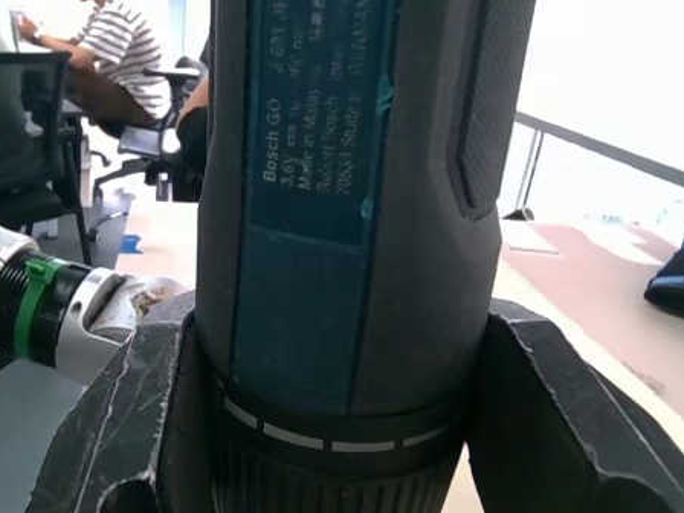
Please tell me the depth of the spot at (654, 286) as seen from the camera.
Its depth is about 61.2 cm.

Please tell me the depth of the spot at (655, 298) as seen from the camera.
Its depth is about 61.4 cm.

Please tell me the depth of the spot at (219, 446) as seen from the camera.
Its depth is about 8.2 cm.

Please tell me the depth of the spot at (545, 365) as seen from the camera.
Its depth is about 7.1 cm.

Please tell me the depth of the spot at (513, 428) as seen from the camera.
Its depth is about 7.4 cm.

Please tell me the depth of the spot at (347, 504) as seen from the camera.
Its depth is about 7.8 cm.

